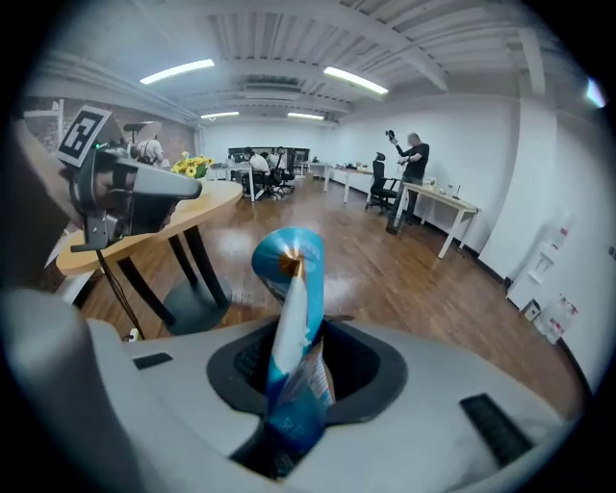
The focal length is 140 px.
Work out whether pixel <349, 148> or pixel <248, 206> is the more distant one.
pixel <349, 148>
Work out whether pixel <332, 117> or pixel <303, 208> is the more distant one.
pixel <332, 117>
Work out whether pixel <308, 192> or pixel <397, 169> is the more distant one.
pixel <308, 192>
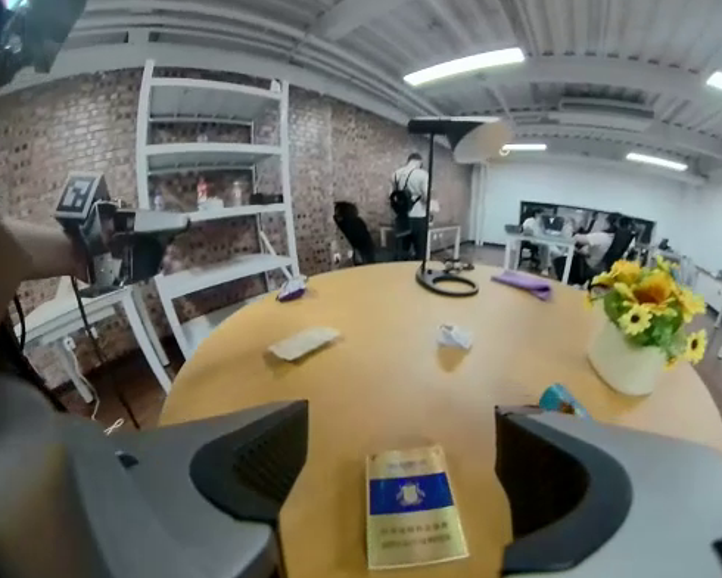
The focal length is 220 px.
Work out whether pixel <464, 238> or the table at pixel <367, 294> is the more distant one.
pixel <464, 238>
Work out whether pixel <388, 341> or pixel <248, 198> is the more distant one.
pixel <248, 198>
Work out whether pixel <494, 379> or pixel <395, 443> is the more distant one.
pixel <494, 379>
